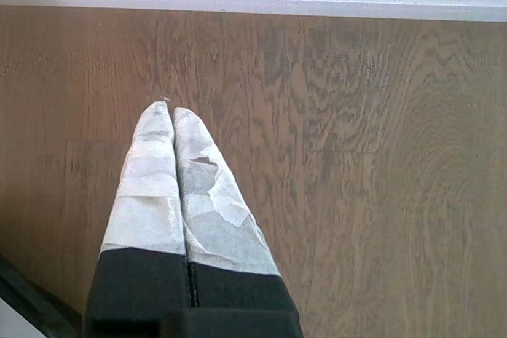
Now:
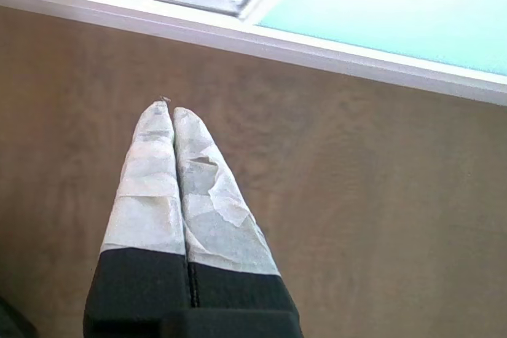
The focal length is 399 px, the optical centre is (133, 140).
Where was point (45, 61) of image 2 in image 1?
[116, 54]
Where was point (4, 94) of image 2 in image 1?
[81, 92]
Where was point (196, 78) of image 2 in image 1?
[270, 48]
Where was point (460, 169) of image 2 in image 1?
out of view
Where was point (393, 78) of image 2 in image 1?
[484, 15]
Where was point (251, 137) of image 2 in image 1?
[335, 100]
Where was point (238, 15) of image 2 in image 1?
out of view
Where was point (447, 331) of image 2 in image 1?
out of view
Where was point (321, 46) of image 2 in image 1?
out of view
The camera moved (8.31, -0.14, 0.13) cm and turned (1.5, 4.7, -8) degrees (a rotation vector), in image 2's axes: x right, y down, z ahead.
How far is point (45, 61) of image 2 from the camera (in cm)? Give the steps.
Same point in image 1: (116, 54)
Lens distortion: small
Corrected for the turn = (116, 54) rotated by (-1.5, -4.7, 8) degrees = (95, 61)
Parallax in x = 95 - 45 = 50 px
Pixels from centre = 95 - 133 = -38 px
Depth = (focal length * move right - pixels from centre * move ahead) / parallax = (399 * 8.31 - (-38) * 0.13) / 50 = (3315.69 - (-4.94)) / 50 = 3320.63 / 50 = 66.4 cm
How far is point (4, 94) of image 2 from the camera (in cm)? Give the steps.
Same point in image 1: (81, 92)
Lens distortion: small
Corrected for the turn = (81, 92) rotated by (-1.5, -4.7, 8) degrees = (54, 93)
Parallax in x = 54 - 4 = 50 px
Pixels from centre = 54 - 133 = -79 px
Depth = (focal length * move right - pixels from centre * move ahead) / parallax = (399 * 8.31 - (-79) * 0.13) / 50 = (3315.69 - (-10.27)) / 50 = 3325.96 / 50 = 66.5 cm
